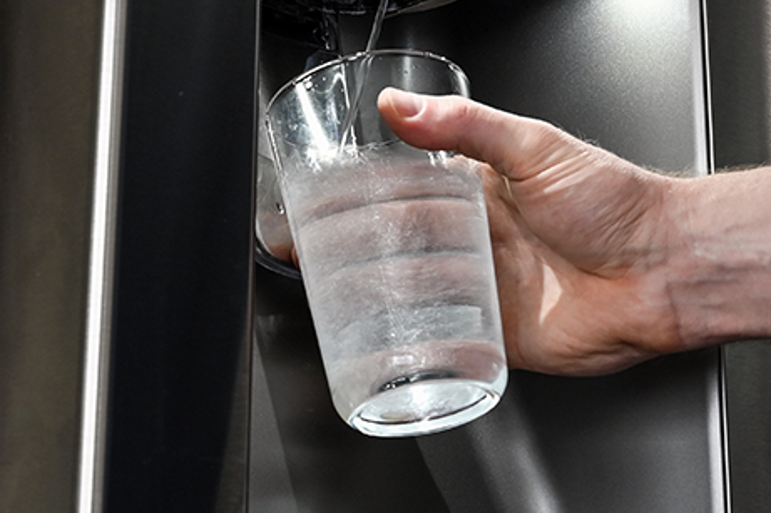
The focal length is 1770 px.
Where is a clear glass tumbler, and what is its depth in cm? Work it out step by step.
Location: (388, 248)
Endpoints: (342, 60), (435, 428)
Span in pixels = sqrt((435 - 342)**2 + (428 - 60)**2) = 380 px
Physical span ~ 14.2 cm
Distance = focal length * physical span / span in pixels = 1770 * 14.2 / 380 = 66.1 cm
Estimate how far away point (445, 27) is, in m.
0.89
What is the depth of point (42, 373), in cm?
59.1
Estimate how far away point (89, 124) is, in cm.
60.1
